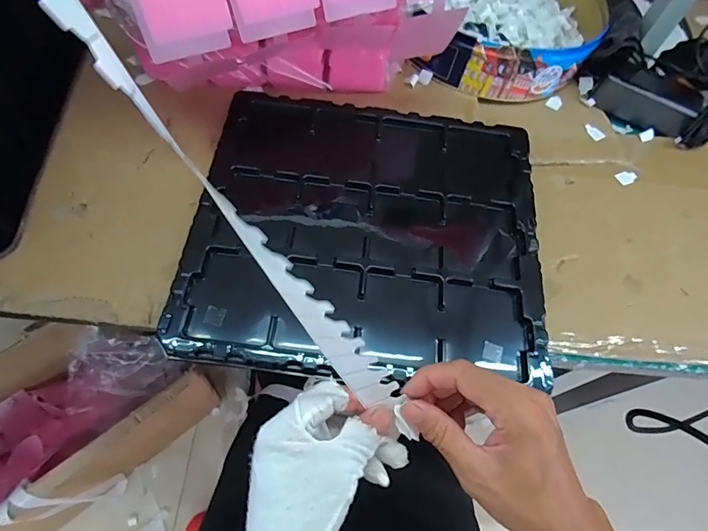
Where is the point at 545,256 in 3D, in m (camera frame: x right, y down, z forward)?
(0.216, -0.011, 0.509)

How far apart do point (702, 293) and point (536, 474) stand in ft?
1.238

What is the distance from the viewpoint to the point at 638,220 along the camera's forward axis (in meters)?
0.545

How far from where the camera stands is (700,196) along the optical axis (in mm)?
574

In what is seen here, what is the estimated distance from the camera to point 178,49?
0.395m

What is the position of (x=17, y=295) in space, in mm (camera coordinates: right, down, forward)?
(-329, 29, 425)

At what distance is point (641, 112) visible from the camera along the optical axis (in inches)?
24.41

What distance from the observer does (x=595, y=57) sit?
61.4 centimetres

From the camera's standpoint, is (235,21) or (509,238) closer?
(235,21)

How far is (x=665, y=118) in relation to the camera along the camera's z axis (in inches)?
23.89

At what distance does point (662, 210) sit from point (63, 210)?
0.698 m

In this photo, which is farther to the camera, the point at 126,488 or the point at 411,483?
the point at 126,488

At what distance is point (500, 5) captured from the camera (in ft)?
2.145

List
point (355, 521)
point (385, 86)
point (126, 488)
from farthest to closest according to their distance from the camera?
point (126, 488), point (385, 86), point (355, 521)

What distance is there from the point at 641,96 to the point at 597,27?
0.136 metres

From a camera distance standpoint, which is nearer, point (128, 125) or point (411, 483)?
point (411, 483)

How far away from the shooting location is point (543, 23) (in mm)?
648

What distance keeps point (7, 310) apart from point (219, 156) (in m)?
0.261

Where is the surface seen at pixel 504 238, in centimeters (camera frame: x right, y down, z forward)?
(16.6, -3.0, 49.4)

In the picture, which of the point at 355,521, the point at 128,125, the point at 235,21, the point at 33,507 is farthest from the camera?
the point at 33,507

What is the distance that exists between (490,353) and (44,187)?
503 millimetres

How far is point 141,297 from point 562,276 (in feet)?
1.489

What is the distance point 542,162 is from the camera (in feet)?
1.872
